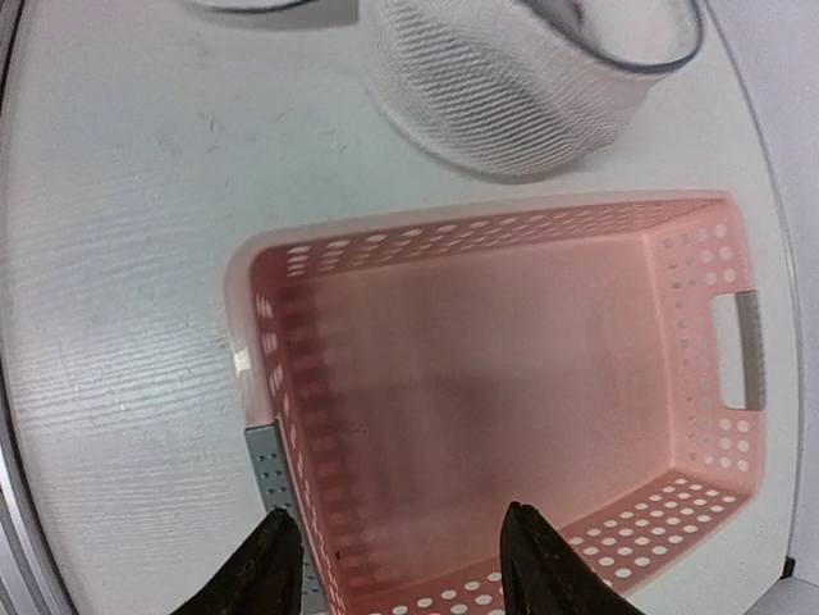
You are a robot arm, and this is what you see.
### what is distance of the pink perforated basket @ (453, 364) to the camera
It's 24.7 cm away.

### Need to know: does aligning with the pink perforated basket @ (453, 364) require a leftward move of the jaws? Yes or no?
No

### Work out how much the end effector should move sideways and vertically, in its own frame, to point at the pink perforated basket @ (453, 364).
You'd move 3.0 cm right and 4.9 cm down.

